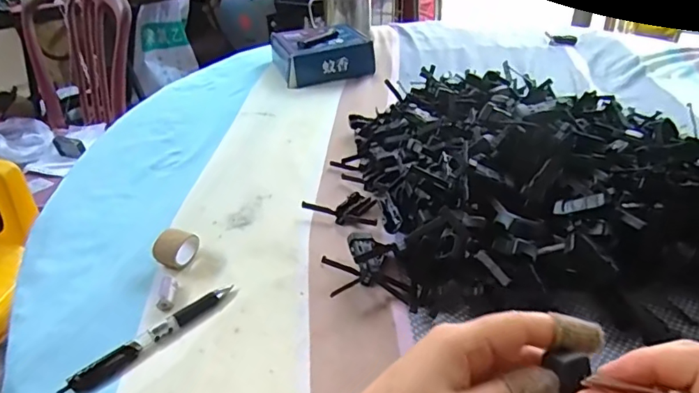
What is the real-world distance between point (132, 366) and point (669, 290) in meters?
0.437

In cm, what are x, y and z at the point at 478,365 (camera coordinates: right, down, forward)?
(6.1, 8.0, 24.4)

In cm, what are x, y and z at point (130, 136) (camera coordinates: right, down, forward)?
(-29.0, -7.9, 68.8)

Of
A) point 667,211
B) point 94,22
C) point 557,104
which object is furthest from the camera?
point 94,22

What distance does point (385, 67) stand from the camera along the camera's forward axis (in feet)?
2.924

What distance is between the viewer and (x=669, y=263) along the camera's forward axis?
0.434m

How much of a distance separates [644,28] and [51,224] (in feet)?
8.432

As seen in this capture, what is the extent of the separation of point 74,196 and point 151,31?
2.096 meters

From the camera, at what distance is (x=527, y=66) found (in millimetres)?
897

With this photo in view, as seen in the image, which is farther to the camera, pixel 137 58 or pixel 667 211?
pixel 137 58

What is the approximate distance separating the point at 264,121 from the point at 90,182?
0.778ft

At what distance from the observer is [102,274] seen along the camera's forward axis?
0.479 m

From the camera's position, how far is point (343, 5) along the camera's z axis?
3.276 ft

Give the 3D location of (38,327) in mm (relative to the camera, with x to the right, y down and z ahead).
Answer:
(-258, 109, 431)

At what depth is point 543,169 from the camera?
0.449 meters

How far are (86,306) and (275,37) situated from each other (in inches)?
23.27

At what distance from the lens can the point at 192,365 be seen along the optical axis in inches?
15.59

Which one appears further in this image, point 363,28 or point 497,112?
point 363,28

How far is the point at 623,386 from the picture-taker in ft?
0.720

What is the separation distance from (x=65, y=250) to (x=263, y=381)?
0.869ft

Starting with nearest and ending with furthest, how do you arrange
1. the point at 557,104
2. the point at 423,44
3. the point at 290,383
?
1. the point at 290,383
2. the point at 557,104
3. the point at 423,44

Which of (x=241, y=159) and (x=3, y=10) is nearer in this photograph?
(x=241, y=159)

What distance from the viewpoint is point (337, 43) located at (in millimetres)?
844
